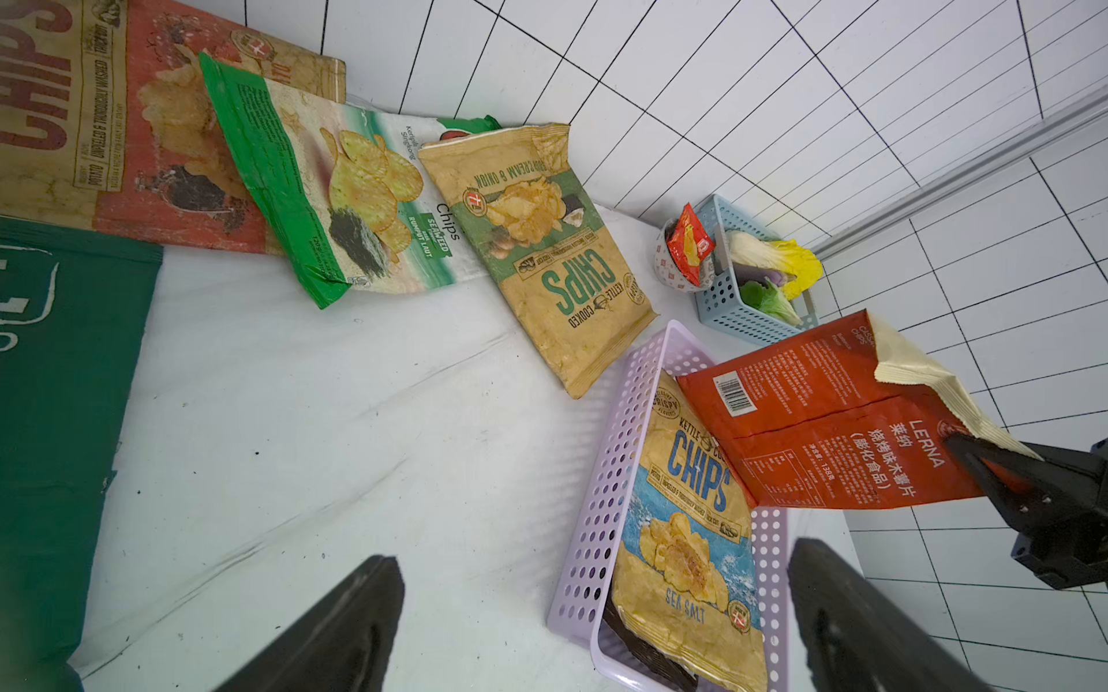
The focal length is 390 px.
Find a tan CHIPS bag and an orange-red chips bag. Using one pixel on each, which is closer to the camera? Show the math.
Tan CHIPS bag: pixel (509, 185), depth ~ 45.4 cm
Orange-red chips bag: pixel (813, 412), depth ~ 38.7 cm
Compare the depths: 38.7 < 45.4
Closer to the camera: orange-red chips bag
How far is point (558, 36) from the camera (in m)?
0.410
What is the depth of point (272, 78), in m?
0.339
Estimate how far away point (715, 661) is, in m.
0.361
